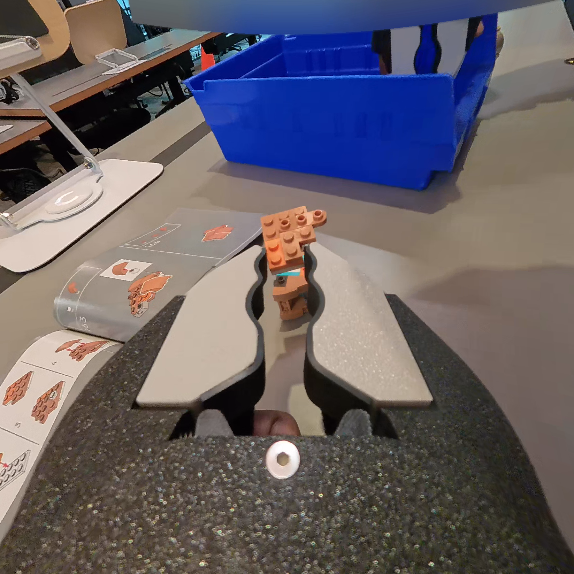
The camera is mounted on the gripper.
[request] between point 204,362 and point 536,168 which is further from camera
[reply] point 536,168
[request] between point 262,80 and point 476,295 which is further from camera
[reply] point 262,80
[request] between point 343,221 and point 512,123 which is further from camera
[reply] point 512,123
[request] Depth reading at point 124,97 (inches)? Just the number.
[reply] 61.8
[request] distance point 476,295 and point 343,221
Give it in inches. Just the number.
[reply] 4.9
